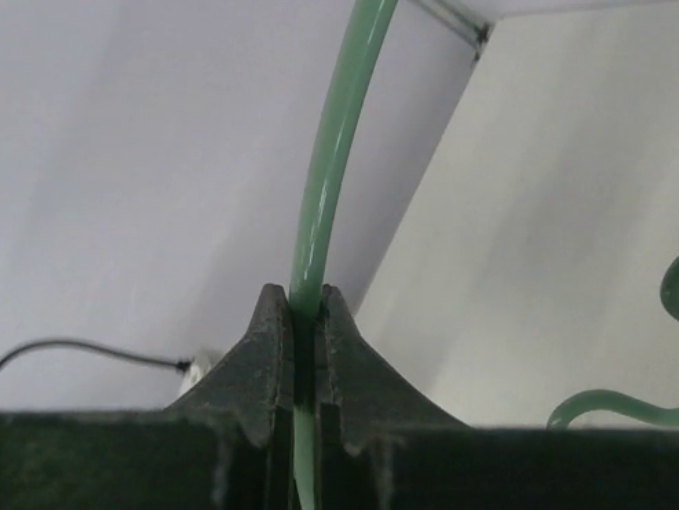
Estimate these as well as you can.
| the surface at (404, 152)–the surface at (289, 59) distance | 9.1 inches. |
| the surface at (57, 44) camera distance | 25.8 inches. |
| distance from the surface at (22, 281) to the surface at (671, 164) | 28.3 inches. |
| closest to lens, the surface at (50, 199) or the surface at (671, 164) | The surface at (671, 164). |
| the surface at (289, 59) range from camera | 30.8 inches. |
